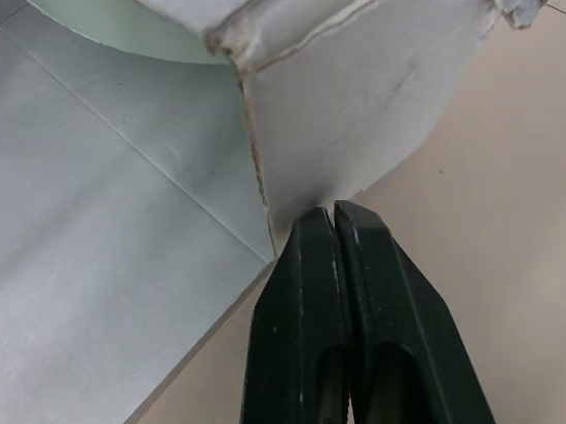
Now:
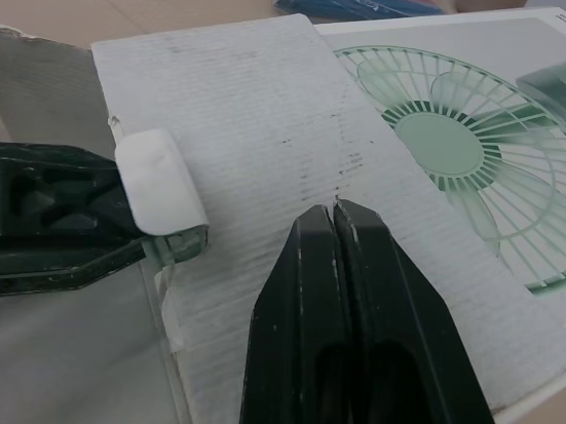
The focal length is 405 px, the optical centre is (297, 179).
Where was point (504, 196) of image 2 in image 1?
out of view
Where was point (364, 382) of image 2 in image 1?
on the gripper
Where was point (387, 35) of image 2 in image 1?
out of view
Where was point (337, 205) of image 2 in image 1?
on the gripper
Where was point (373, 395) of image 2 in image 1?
on the gripper
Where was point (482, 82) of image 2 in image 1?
out of view
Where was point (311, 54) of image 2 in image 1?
out of view
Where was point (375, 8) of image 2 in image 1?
out of view
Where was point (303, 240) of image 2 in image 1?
on the gripper
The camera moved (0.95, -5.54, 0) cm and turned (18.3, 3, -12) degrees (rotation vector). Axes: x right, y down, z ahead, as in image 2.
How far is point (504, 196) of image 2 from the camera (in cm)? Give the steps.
Same point in image 1: out of view, so can't triangulate
Depth ≈ 12.0 cm
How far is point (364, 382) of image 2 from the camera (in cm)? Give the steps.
Same point in image 1: it moves with the camera, so can't triangulate
Depth ≈ 6.1 cm
